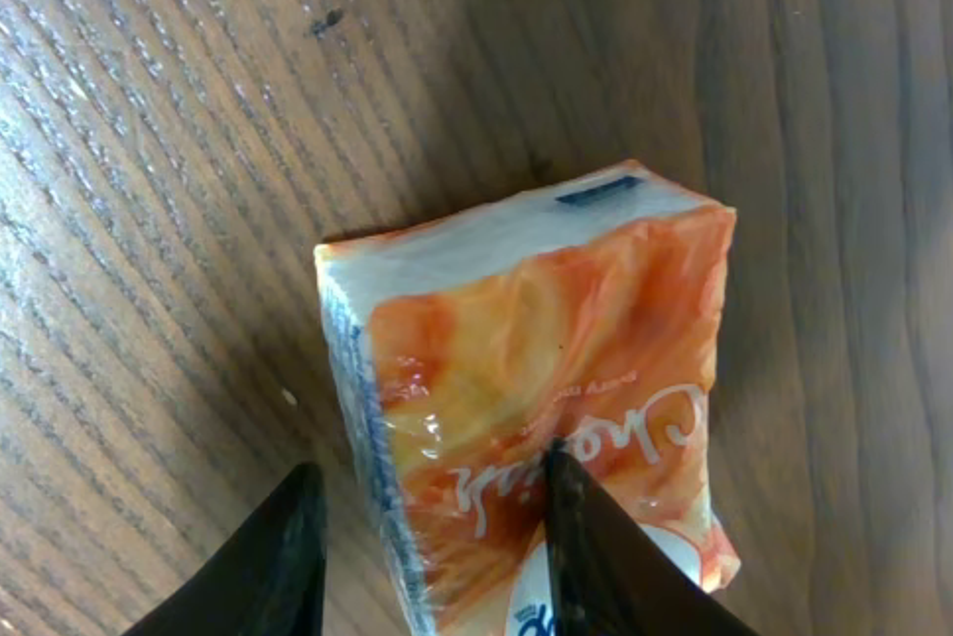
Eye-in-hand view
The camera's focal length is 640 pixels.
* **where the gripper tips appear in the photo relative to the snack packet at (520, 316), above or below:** below
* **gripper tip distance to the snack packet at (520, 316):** 37 mm
